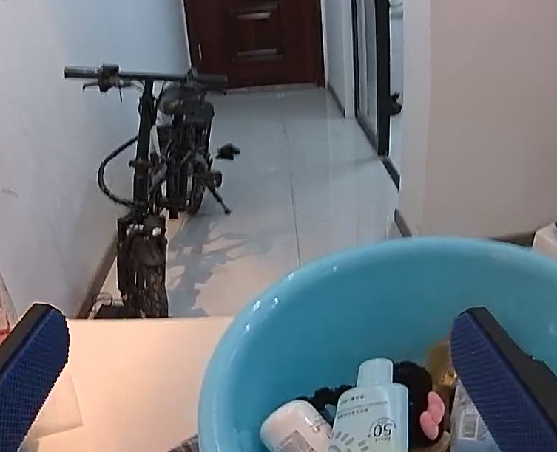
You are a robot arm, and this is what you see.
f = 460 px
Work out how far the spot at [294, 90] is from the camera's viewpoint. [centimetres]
The camera is 390.2 centimetres from the spot at [294, 90].

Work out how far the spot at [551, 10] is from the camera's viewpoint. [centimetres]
The camera is 120.9 centimetres from the spot at [551, 10].

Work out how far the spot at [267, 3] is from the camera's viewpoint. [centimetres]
The camera is 352.0 centimetres from the spot at [267, 3].

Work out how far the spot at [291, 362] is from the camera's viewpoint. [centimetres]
The camera is 32.0 centimetres from the spot at [291, 362].

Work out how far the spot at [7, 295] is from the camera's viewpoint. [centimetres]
The camera is 43.0 centimetres from the spot at [7, 295].

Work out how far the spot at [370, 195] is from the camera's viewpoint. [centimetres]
The camera is 222.6 centimetres from the spot at [370, 195].

